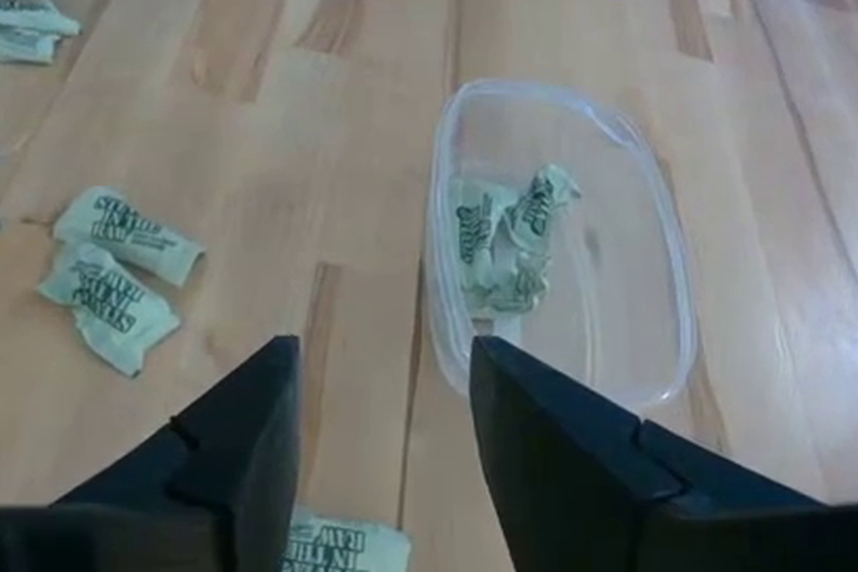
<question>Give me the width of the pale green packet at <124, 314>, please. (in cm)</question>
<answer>About 2.7 cm</answer>
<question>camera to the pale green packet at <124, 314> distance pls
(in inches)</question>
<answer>About 9.7 in</answer>
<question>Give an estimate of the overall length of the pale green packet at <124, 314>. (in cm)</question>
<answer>About 5.1 cm</answer>
